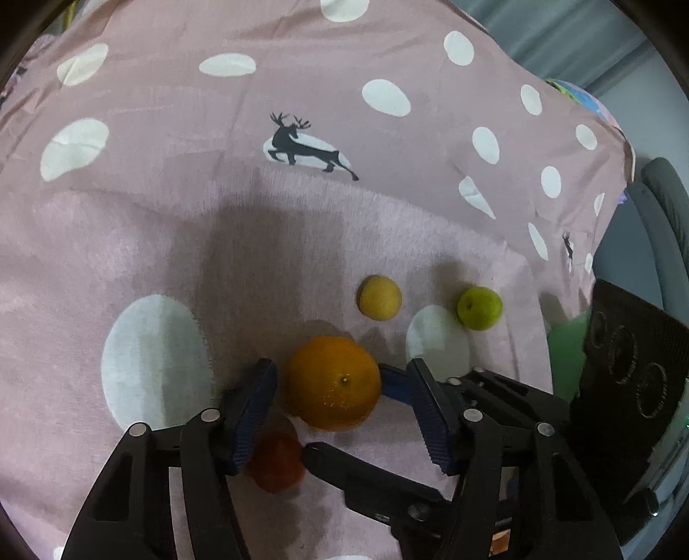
- viewer distance to the red fruit at pixel (278, 463): 3.8 in.
- distance from the red fruit at pixel (278, 463) to the point at (304, 135): 9.2 in.
- the green fruit at pixel (479, 308) depth from viewpoint: 7.1 in.
